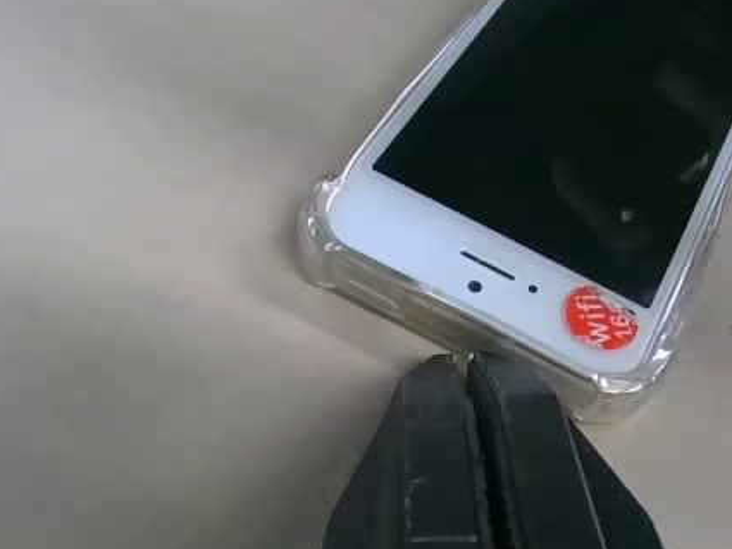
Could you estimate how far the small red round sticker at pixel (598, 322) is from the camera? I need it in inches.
4.0 inches, roughly.
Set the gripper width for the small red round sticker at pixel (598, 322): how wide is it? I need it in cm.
It's about 1.2 centimeters across.
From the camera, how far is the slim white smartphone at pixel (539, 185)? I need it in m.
0.113 meters.
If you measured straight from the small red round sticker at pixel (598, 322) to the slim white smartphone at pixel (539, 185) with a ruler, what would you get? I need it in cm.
About 2.7 centimeters, straight-line.
